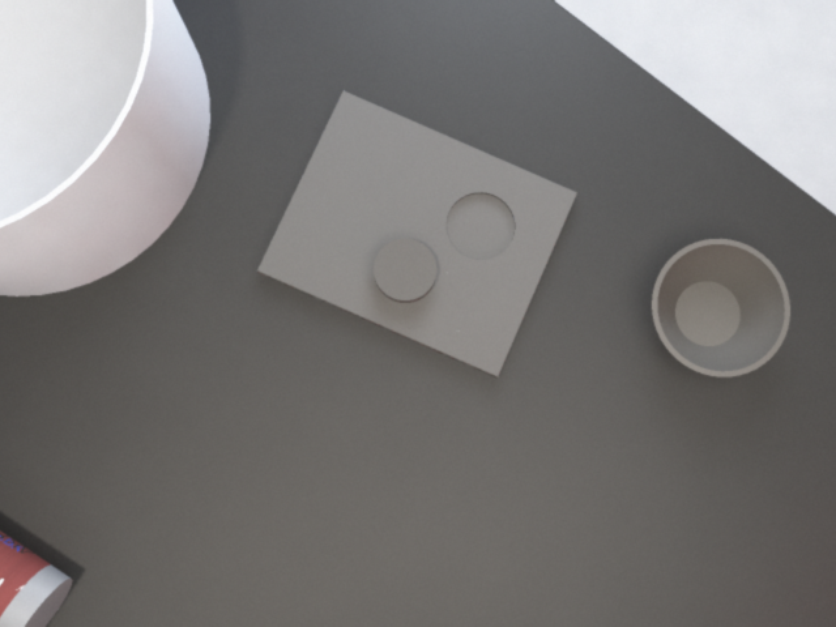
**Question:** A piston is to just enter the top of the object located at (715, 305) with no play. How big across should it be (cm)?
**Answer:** roughly 8.5 cm

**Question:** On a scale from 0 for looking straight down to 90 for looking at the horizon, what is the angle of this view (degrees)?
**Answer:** roughly 8°

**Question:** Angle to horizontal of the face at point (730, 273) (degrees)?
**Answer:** roughly 54°

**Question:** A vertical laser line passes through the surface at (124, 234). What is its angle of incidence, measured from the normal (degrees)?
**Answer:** roughly 90°

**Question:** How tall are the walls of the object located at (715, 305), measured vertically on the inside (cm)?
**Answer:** roughly 3.0 cm

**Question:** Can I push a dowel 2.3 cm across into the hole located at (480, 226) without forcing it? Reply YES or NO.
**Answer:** YES

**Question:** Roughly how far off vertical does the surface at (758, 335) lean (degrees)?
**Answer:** roughly 34°

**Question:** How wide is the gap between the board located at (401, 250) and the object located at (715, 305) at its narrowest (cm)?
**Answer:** roughly 7.4 cm

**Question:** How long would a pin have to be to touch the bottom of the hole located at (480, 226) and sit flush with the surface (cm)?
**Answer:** roughly 0.4 cm

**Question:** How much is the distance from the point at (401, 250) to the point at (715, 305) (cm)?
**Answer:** roughly 21.9 cm

